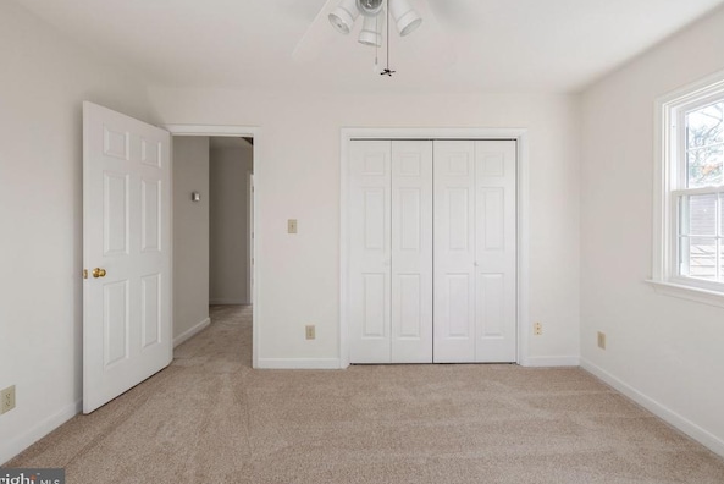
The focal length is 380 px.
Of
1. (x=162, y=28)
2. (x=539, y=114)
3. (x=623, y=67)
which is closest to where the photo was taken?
(x=162, y=28)

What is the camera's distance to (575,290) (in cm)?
320

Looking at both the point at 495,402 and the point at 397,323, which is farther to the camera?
the point at 397,323

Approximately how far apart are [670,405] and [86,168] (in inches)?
152

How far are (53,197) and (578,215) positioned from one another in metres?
3.78

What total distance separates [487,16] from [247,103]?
6.59 feet

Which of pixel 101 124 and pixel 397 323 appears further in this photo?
pixel 397 323

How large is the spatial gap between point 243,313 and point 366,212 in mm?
2969

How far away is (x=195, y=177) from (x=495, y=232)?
3273mm

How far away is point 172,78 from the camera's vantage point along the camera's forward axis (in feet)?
9.62

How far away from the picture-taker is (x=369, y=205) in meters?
3.23

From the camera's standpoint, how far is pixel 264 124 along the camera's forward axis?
3162 millimetres

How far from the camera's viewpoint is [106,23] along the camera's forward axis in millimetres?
2140

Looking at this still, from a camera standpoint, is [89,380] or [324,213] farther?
[324,213]

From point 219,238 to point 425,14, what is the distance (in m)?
5.21

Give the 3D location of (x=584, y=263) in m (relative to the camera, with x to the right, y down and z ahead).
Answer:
(1.88, 0.18, 3.13)

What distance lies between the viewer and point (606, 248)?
112 inches

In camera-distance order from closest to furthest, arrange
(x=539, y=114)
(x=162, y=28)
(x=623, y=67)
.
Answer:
(x=162, y=28), (x=623, y=67), (x=539, y=114)

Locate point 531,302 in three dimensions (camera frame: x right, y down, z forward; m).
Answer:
(1.46, 0.52, 3.20)

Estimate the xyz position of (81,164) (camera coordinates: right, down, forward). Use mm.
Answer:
(-1790, -496, 2434)

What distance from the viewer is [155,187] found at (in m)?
2.96

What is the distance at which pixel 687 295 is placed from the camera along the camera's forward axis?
83.4 inches

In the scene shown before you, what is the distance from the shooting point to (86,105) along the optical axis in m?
2.34
